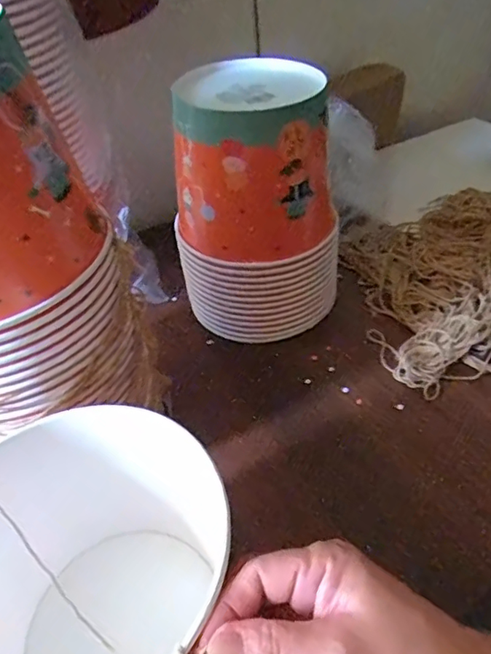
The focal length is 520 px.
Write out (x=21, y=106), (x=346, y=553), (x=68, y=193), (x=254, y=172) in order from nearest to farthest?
(x=346, y=553) → (x=21, y=106) → (x=68, y=193) → (x=254, y=172)

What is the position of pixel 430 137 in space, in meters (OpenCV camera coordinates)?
(0.313, -0.322, 0.882)

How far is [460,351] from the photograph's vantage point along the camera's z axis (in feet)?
1.62

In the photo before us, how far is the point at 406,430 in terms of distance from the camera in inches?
18.18

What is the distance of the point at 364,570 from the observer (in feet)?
0.76

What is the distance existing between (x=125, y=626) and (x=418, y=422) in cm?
28.6

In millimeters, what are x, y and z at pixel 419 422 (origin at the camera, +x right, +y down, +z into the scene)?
(155, 85, 462)

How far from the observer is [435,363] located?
492mm

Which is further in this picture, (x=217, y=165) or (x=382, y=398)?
(x=382, y=398)

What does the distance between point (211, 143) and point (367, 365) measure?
0.840 ft

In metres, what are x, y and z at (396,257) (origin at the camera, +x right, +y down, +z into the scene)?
(0.172, -0.079, 0.591)

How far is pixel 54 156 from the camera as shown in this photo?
0.29 metres

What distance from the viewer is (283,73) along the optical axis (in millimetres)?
467

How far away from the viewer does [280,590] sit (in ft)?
0.79

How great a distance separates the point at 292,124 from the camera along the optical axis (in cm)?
41.3

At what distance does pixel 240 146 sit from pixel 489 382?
1.020ft

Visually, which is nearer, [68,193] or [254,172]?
[68,193]

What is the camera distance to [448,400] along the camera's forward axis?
0.47m

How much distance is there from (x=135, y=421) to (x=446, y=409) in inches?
11.37

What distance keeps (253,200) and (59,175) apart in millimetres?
183

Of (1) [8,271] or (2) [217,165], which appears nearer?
(1) [8,271]

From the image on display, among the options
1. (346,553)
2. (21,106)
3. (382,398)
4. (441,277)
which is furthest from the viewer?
(441,277)

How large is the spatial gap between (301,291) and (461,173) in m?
0.52
